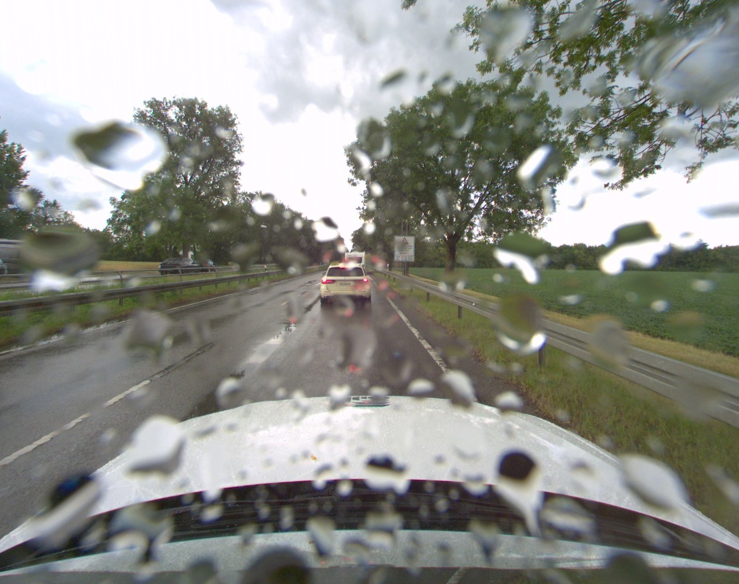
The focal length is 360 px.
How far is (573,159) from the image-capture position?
6.41m

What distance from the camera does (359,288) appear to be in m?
12.3

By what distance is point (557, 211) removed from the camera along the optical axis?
72.8 feet

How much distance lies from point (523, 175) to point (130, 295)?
54.2 ft

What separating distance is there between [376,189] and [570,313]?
40.3 ft

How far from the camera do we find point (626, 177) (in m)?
7.58

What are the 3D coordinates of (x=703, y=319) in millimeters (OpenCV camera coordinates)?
(14258, 1095, 16355)

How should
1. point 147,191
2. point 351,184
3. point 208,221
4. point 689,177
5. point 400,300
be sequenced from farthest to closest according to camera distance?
1. point 208,221
2. point 147,191
3. point 351,184
4. point 400,300
5. point 689,177

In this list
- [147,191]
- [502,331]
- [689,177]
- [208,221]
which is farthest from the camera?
[208,221]

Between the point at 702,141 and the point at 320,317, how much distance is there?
927 cm

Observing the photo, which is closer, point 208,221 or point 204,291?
point 204,291

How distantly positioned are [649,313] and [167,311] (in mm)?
20658

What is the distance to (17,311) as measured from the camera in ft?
24.8

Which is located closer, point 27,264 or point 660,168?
point 660,168

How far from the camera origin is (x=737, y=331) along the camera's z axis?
1313cm

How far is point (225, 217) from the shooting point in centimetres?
6046

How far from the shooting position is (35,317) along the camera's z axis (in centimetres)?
916

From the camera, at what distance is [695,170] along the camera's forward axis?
7986mm

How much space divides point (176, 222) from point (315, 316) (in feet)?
132

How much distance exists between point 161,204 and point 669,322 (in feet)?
156

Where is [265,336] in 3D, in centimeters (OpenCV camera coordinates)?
(-217, 88, 749)

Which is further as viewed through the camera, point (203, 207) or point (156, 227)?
point (203, 207)

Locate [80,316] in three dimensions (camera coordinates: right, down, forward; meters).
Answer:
(-7.57, 0.61, 9.19)
